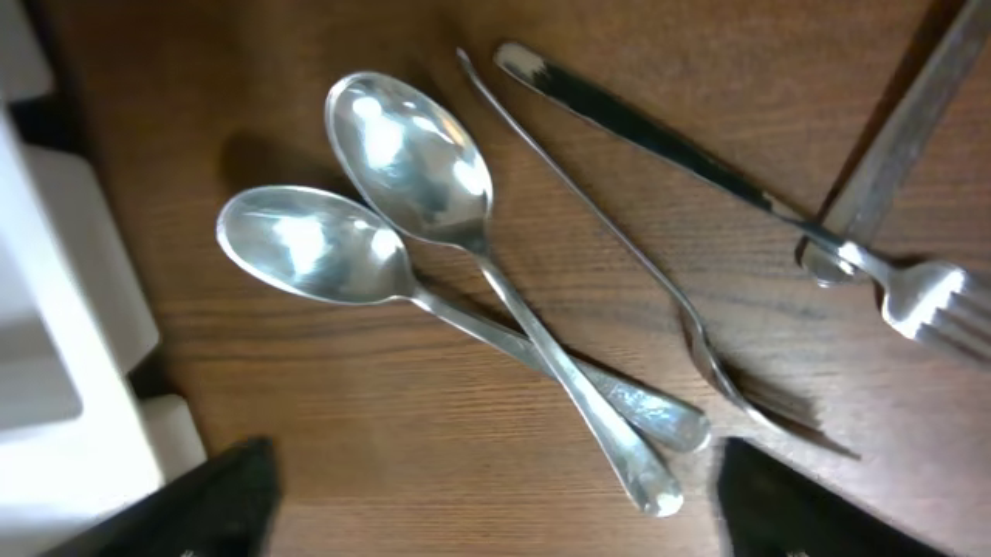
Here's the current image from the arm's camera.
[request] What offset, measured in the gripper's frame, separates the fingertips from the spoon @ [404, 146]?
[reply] 2.8 centimeters left / 4.3 centimeters up / 9.0 centimeters forward
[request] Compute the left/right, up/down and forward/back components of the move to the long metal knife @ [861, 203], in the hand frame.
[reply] 11.9 centimeters right / 2.6 centimeters up / 8.5 centimeters forward
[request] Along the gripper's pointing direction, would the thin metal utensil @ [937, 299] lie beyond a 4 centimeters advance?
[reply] yep
